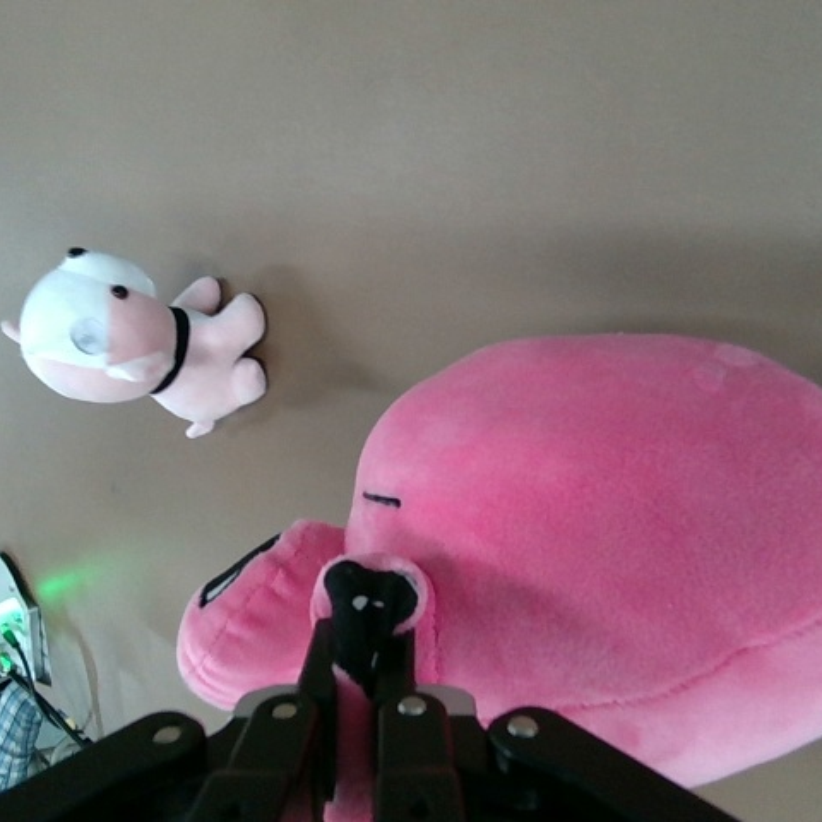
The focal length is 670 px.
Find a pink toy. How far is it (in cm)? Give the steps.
Location: (98, 334)
Endpoints: (26, 300), (264, 377)
Size in pixels = sqrt((264 - 26)^2 + (377 - 300)^2) = 250 px
Physical size ≈ 18.5 cm
Distance = focal length * physical size / size in pixels = 670 * 18.5 / 250 = 49.6 cm
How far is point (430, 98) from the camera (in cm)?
41.5
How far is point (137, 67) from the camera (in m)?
0.59
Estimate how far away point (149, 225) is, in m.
0.63
